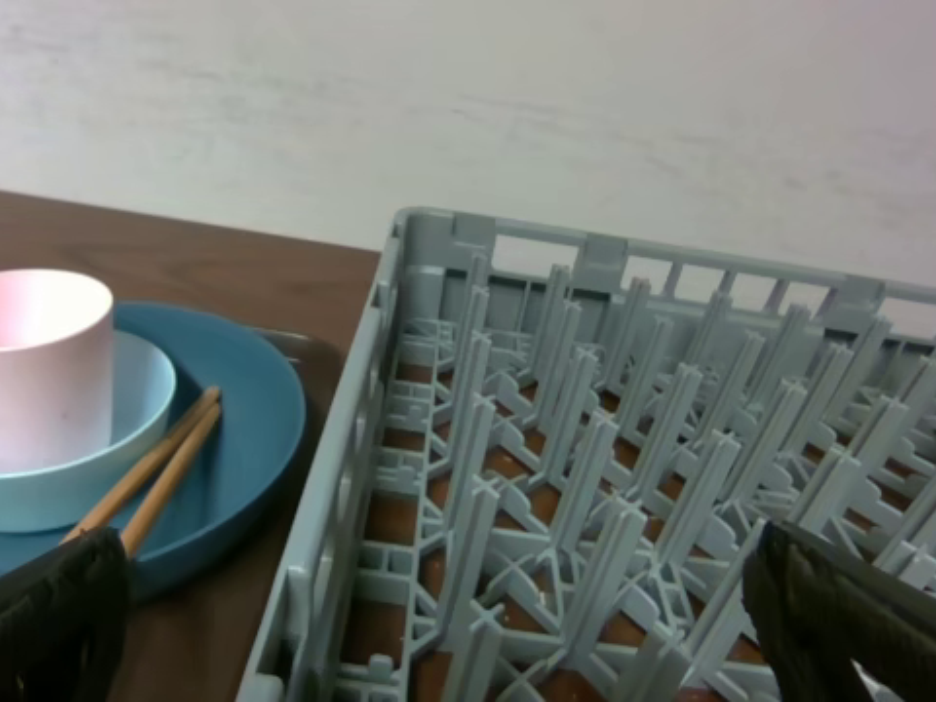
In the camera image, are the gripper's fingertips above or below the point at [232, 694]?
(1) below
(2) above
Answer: 2
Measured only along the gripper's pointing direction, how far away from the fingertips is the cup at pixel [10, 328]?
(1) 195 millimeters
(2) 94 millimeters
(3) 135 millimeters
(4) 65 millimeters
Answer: 1
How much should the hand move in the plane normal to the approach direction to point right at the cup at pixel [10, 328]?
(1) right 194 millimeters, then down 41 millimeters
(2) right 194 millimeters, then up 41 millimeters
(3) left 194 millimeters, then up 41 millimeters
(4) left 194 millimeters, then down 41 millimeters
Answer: 4
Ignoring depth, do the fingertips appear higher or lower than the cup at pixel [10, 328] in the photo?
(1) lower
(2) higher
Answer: 1
